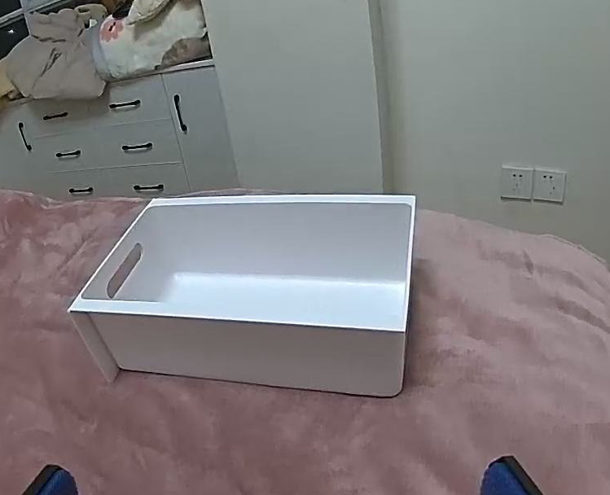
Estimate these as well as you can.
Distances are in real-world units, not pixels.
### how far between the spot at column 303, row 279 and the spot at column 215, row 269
104mm

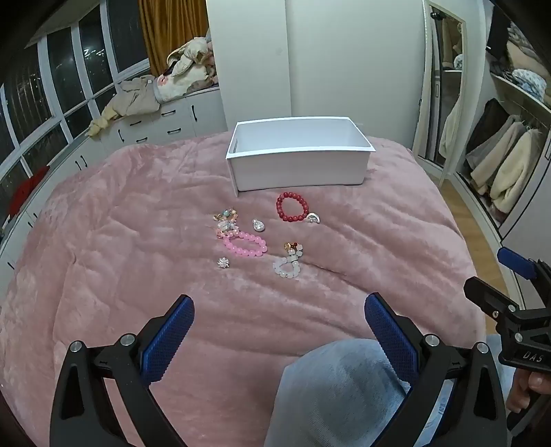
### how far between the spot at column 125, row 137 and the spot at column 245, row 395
2057mm

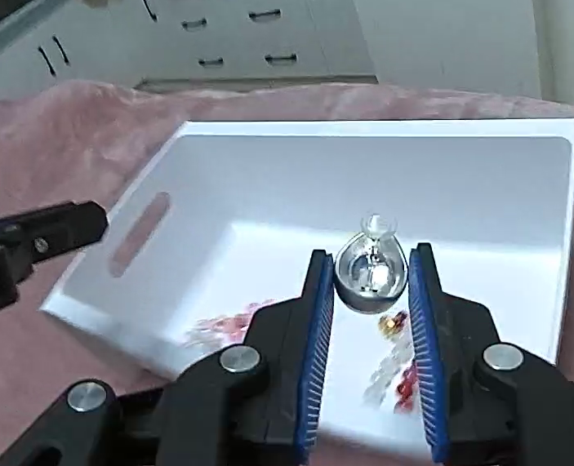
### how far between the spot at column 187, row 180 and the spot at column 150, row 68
1889mm

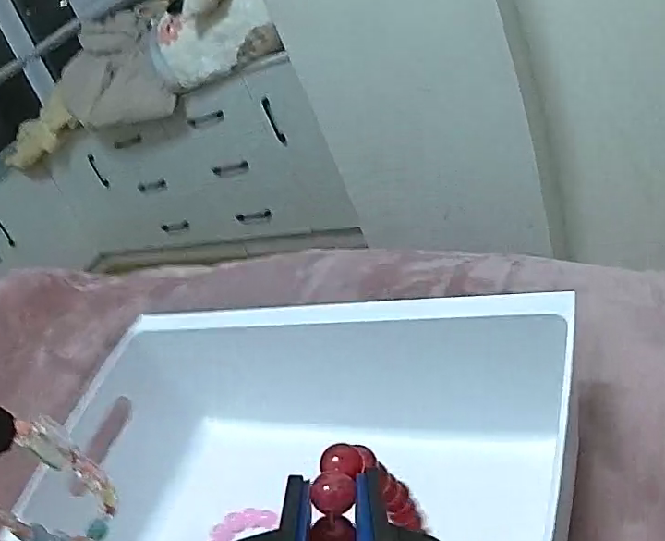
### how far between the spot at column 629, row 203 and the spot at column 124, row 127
1451mm

